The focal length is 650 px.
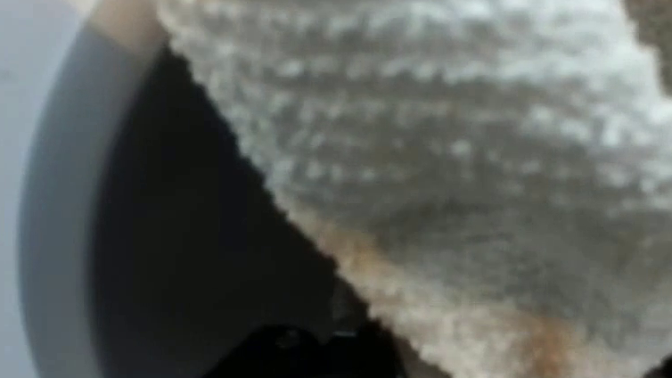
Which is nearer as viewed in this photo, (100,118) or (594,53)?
(594,53)

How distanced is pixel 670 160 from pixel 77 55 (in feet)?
0.26

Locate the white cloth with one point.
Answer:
[467, 129]

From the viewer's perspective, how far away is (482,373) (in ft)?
0.30

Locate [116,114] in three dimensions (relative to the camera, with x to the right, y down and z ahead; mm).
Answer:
(-32, -11, 97)

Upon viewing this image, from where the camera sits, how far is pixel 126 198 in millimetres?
102

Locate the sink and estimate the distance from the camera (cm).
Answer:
(61, 263), 10.6 cm

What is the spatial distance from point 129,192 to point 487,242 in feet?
0.18

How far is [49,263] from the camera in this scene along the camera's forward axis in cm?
10.6

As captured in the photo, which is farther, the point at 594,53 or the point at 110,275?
the point at 110,275

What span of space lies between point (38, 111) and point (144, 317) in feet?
0.13

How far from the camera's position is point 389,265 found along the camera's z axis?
0.09 m

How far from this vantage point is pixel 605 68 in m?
0.07

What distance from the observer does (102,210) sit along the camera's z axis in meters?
0.10

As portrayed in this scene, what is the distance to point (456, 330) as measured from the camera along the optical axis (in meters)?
0.09

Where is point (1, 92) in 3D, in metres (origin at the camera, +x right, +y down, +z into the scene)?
(-0.048, -0.014, 0.094)

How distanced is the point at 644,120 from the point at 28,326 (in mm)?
99

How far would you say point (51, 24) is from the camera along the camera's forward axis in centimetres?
9.1
